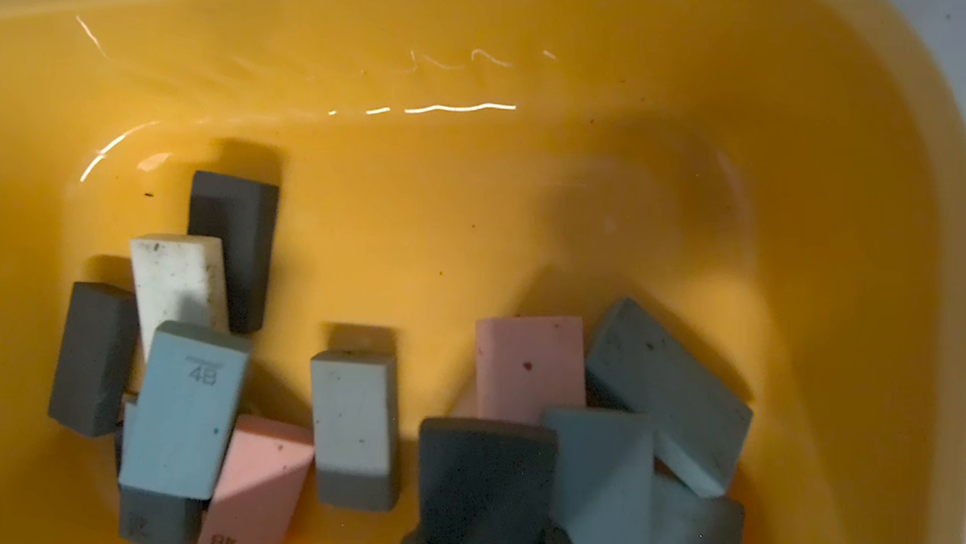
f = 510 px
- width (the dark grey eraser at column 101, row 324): 2.5 centimeters
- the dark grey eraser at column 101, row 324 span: 4.7 centimeters
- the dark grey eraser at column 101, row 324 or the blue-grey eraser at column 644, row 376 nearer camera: The blue-grey eraser
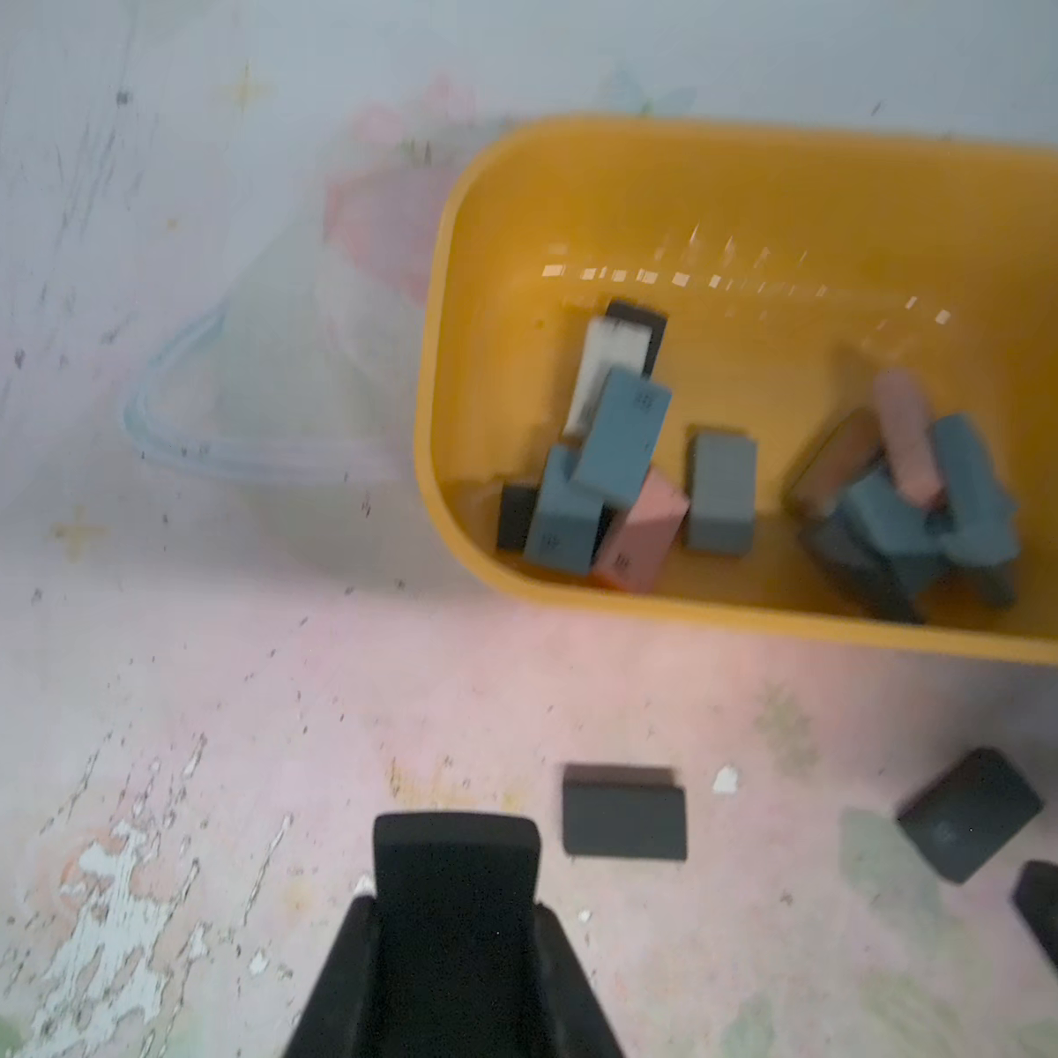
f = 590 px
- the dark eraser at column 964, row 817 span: 4.6 centimeters
